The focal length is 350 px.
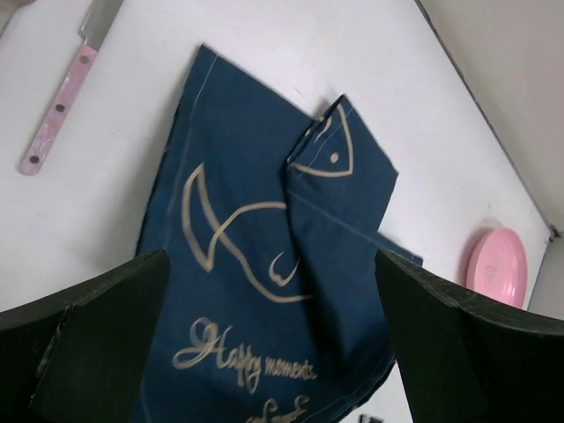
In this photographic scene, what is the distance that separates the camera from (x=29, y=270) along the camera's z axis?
0.268 m

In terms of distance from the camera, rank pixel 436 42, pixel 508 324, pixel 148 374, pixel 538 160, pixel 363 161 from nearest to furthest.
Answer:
1. pixel 508 324
2. pixel 148 374
3. pixel 363 161
4. pixel 436 42
5. pixel 538 160

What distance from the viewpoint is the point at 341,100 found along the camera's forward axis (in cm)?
42.2

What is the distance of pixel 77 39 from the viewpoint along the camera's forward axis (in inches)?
11.10

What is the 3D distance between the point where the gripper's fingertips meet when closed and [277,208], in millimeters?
238

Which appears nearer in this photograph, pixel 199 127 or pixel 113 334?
pixel 113 334

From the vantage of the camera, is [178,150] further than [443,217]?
No

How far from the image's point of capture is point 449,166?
1.878ft

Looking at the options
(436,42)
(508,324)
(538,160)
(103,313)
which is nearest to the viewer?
(508,324)

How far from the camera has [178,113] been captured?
1.070ft

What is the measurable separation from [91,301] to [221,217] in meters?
0.262

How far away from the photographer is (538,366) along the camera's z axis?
5.4 centimetres

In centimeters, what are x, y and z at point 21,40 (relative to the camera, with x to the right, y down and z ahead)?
(-20.2, -13.5, 26.3)

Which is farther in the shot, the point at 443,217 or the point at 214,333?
the point at 443,217

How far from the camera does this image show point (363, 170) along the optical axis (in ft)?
1.481

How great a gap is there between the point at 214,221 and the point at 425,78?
410mm

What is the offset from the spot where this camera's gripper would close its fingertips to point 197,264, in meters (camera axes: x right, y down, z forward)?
(-0.076, 0.029, 0.175)

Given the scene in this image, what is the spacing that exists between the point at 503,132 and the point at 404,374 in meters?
0.709

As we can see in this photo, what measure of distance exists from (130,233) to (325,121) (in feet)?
0.816

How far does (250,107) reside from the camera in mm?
368

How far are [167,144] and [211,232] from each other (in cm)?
9.2

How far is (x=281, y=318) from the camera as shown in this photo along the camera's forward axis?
1.239 feet

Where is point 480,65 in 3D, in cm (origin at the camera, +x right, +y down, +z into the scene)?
(33.2, -25.5, 57.7)

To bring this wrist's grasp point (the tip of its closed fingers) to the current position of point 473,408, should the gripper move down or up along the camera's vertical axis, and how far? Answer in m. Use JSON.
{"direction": "down", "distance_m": 0.026}

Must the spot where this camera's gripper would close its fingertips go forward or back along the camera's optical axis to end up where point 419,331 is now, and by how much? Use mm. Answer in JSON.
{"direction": "back", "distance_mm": 50}

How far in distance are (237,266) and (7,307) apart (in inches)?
7.41

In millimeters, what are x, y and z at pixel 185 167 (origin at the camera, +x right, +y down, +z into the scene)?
(-95, -46, 330)
